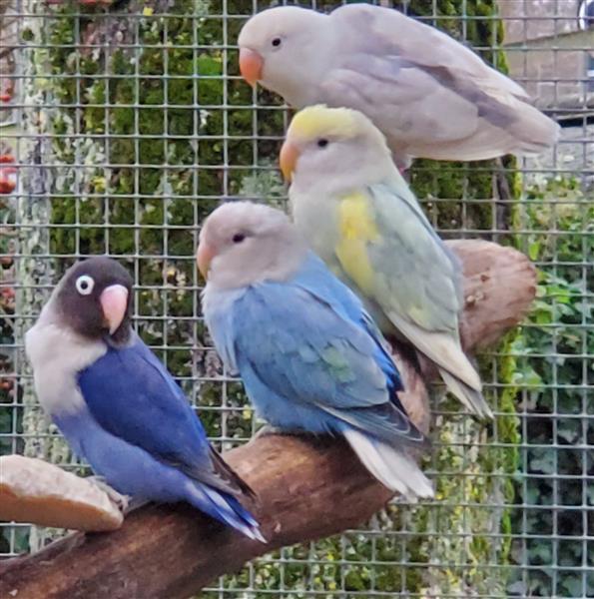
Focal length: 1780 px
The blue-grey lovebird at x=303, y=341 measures 0.057 meters across.
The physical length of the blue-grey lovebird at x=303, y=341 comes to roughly 0.140 meters.
